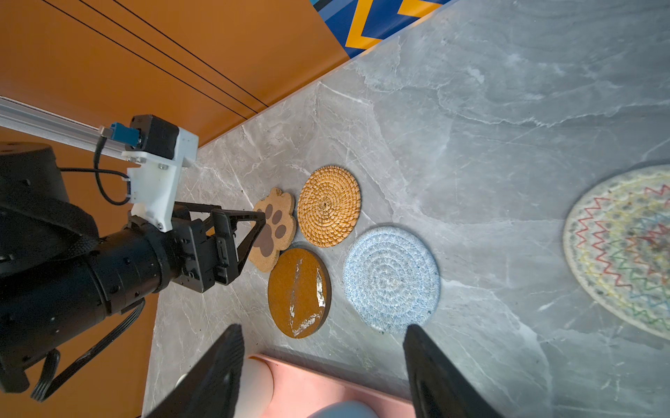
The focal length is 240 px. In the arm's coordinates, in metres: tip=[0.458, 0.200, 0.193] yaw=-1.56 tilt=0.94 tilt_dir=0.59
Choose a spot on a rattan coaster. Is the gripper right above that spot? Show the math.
Rattan coaster: at (329, 203)
Where the gripper would land: (430, 299)
Offset right in the picture ≈ -0.120 m
Offset up in the picture ≈ 0.109 m
Picture right, in the arm's axes = (cos(yaw), sin(yaw)) = (cos(-1.56), sin(-1.56)) = (0.011, -1.000)
Picture up, in the arm's axes = (-sin(yaw), cos(yaw)) = (1.000, 0.011)
Move = offset right × picture right + offset up × picture up = -0.120 × (0.011, -1.000) + 0.109 × (1.000, 0.011) = (0.108, 0.121) m
Goal = tip + move = (0.458, 0.200) + (0.108, 0.121) = (0.566, 0.321) m
Distance to move = √(0.108² + 0.121²) = 0.162 m
Lined up (within 0.02 m)? 0.162 ≥ 0.02, so no
